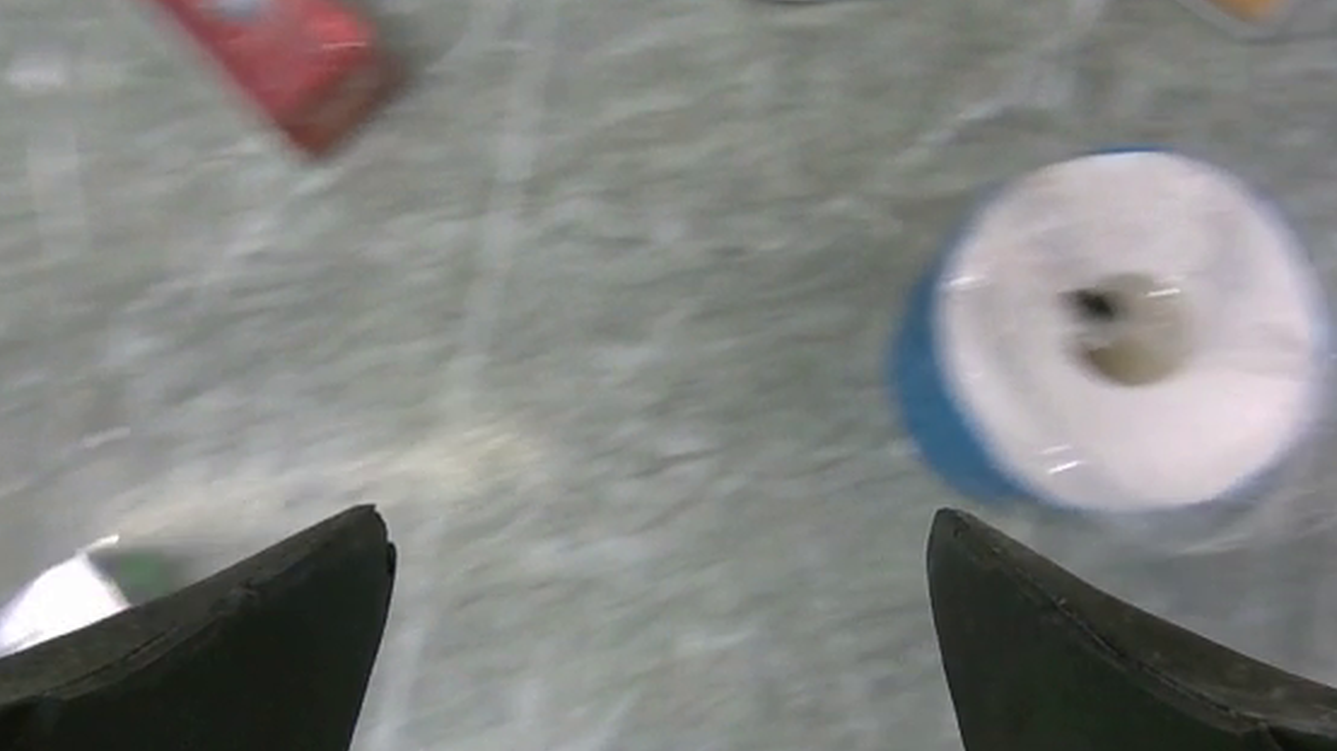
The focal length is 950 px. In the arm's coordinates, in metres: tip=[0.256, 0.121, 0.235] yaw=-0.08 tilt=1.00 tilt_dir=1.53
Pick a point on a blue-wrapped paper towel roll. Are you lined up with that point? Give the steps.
Blue-wrapped paper towel roll: pixel (1113, 348)
Going straight down, the gripper lands at: (717, 535)
Error right in the picture ≈ 0.119 m
Error up in the picture ≈ 0.054 m
Picture right, in the arm's axes = (cos(yaw), sin(yaw)) = (cos(-0.08), sin(-0.08)) = (0.997, -0.080)
Picture up, in the arm's axes = (-sin(yaw), cos(yaw)) = (0.080, 0.997)
Move = error right × picture right + error up × picture up = 0.119 × (0.997, -0.080) + 0.054 × (0.080, 0.997) = (0.123, 0.044) m
Goal = tip + move = (0.256, 0.121) + (0.123, 0.044) = (0.379, 0.165) m
Length of the move = √(0.123² + 0.044²) = 0.131 m
Lined up (within 0.02 m)? 0.131 ≥ 0.02, so no
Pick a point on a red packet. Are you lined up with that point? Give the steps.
Red packet: pixel (302, 54)
Going straight down, the gripper lands at: (717, 535)
Error right in the picture ≈ -0.155 m
Error up in the picture ≈ 0.179 m
Picture right, in the arm's axes = (cos(yaw), sin(yaw)) = (cos(-0.08), sin(-0.08)) = (0.997, -0.080)
Picture up, in the arm's axes = (-sin(yaw), cos(yaw)) = (0.080, 0.997)
Move = error right × picture right + error up × picture up = -0.155 × (0.997, -0.080) + 0.179 × (0.080, 0.997) = (-0.140, 0.191) m
Goal = tip + move = (0.256, 0.121) + (-0.140, 0.191) = (0.116, 0.312) m
Length of the move = √((-0.140)² + 0.191²) = 0.237 m
Lined up (within 0.02 m)? 0.237 ≥ 0.02, so no
